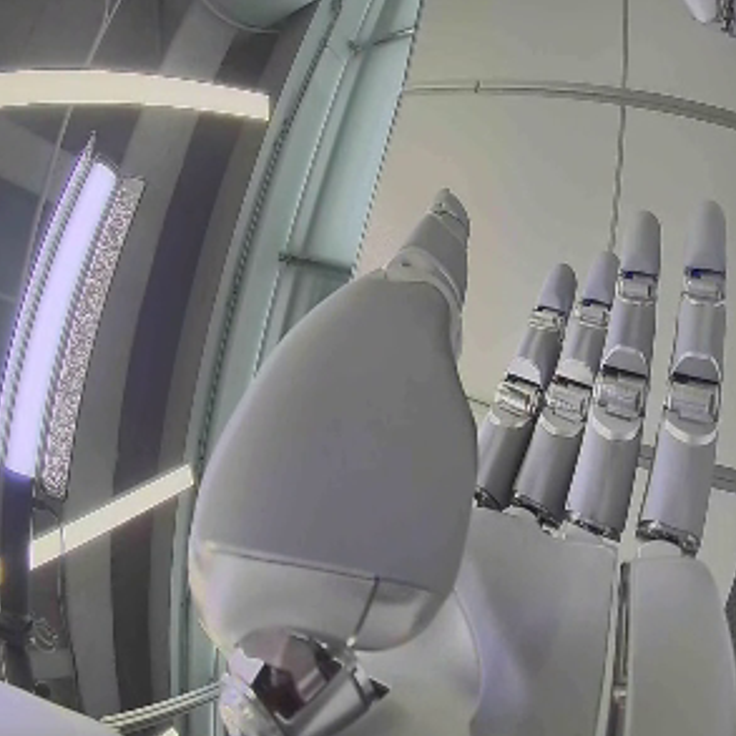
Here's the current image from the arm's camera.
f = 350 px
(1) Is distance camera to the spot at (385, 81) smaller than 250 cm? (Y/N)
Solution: Y
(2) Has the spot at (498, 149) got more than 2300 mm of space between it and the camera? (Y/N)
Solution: N
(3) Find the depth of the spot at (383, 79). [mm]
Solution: 1688 mm
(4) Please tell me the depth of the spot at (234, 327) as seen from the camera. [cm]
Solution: 202.7 cm
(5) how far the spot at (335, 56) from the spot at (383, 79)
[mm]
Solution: 445 mm
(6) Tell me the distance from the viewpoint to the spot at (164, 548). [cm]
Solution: 212.4 cm
